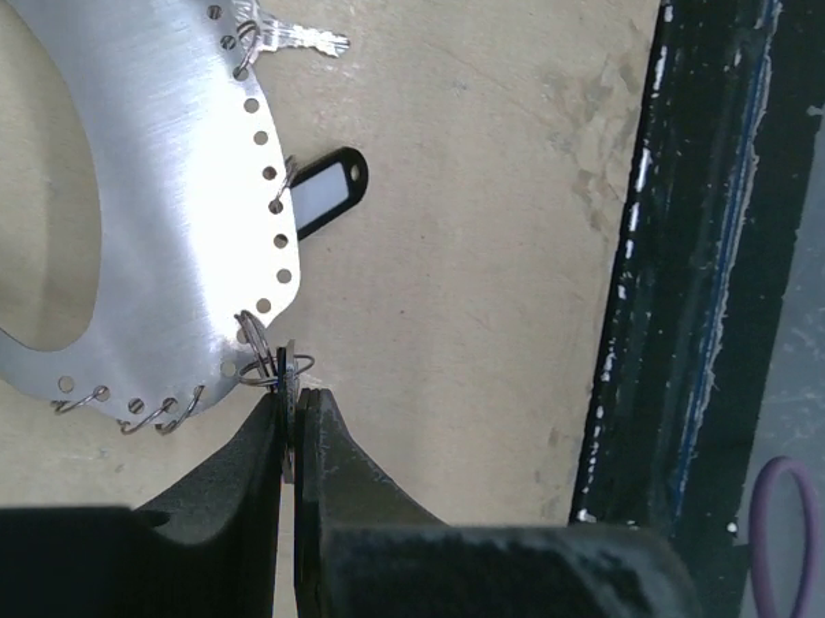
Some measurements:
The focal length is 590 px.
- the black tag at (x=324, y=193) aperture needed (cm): 2.1
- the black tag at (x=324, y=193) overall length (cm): 3.3
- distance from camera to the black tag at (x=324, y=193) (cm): 21.3
